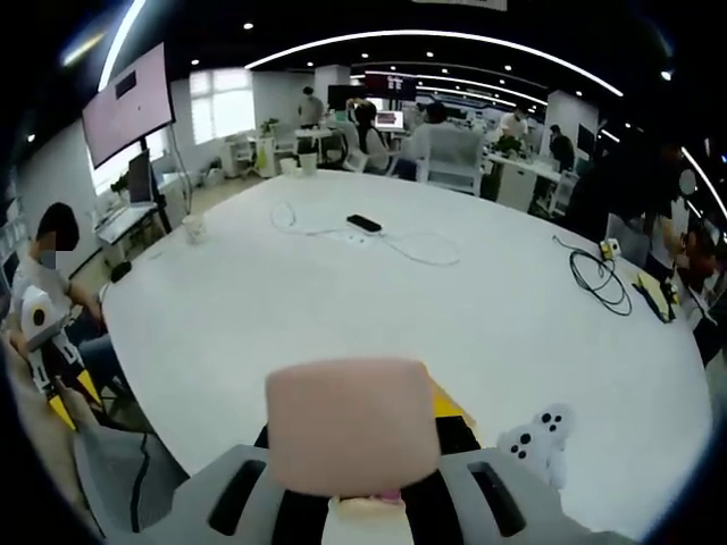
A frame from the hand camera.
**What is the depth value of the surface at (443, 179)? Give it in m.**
Roughly 1.791 metres from the viewpoint.

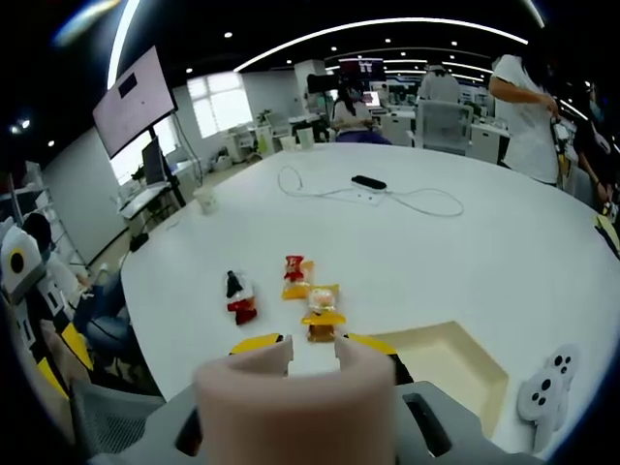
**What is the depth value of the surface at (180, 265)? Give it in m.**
Roughly 0.424 metres from the viewpoint.

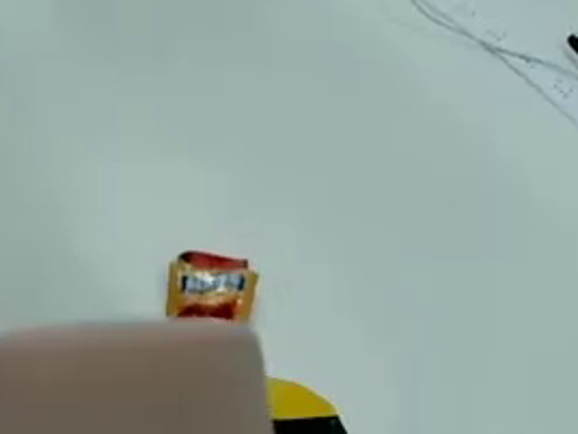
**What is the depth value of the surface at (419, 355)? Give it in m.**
Roughly 0.229 metres from the viewpoint.

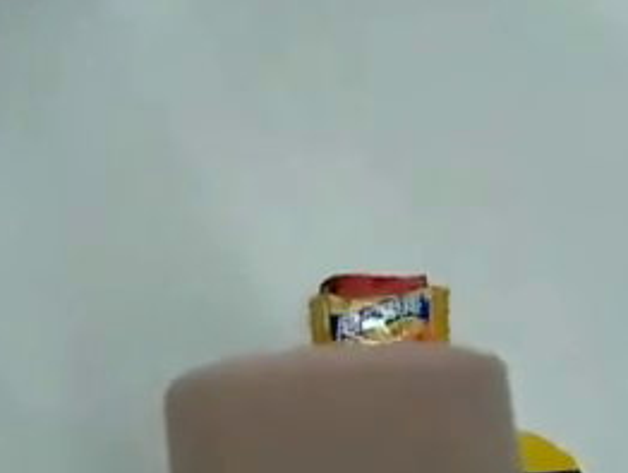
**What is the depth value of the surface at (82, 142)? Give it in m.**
Roughly 0.254 metres from the viewpoint.

